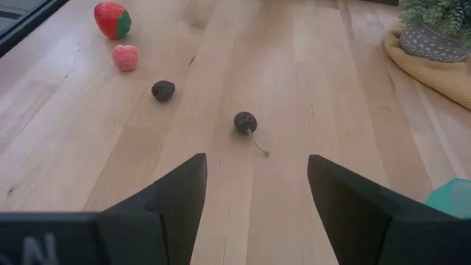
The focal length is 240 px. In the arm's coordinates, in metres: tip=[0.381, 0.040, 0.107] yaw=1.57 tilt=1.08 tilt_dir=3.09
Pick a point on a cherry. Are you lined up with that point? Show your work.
Cherry: pixel (244, 121)
Where the gripper would land if lowered vertically: (233, 243)
Gap right in the image ≈ 0.008 m
Gap up in the image ≈ 0.113 m
Image right, in the arm's axes = (cos(yaw), sin(yaw)) = (cos(1.57), sin(1.57)) = (0.001, 1.000)
Image up, in the arm's axes = (-sin(yaw), cos(yaw)) = (-1.000, 0.001)
Move = gap right × image right + gap up × image up = 0.008 × (0.001, 1.000) + 0.113 × (-1.000, 0.001) = (-0.113, 0.008) m
New position = tip + move = (0.381, 0.040) + (-0.113, 0.008) = (0.268, 0.048) m
Length of the move = √((-0.113)² + 0.008²) = 0.113 m
Lined up (within 0.02 m)? 0.113 ≥ 0.02, so no
